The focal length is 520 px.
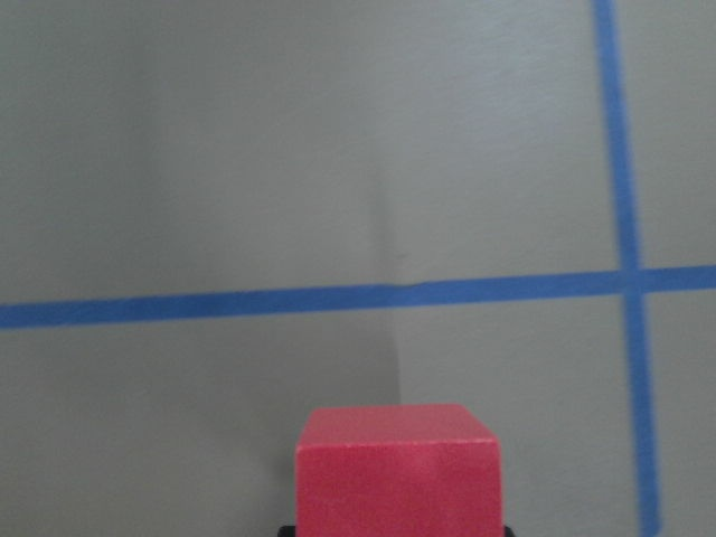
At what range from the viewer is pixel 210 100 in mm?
221

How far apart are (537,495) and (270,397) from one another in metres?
0.115

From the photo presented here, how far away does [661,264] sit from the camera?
21.8 centimetres

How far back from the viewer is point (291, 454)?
0.208 meters

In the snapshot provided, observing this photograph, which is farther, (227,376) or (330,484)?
(227,376)

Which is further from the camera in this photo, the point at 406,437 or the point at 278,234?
the point at 278,234

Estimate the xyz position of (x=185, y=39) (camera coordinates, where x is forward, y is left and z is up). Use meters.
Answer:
(0.223, 0.074, 0.099)

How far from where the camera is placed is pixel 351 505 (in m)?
0.130

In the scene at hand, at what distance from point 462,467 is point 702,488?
0.473 ft

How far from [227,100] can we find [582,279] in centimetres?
16.8

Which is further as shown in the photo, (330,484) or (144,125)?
(144,125)

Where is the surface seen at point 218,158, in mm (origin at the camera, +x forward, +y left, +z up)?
(219, 59, 47)

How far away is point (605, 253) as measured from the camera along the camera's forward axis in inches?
8.60

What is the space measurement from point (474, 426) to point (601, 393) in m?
0.095

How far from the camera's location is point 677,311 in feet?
0.711

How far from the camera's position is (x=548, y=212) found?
0.721ft

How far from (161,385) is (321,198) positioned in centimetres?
10.0

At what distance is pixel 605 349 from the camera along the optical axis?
0.704 feet

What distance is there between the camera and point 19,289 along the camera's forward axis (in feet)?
0.697

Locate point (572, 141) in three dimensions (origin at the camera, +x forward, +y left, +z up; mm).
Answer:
(223, -92, 55)

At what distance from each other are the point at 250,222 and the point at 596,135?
0.501 ft
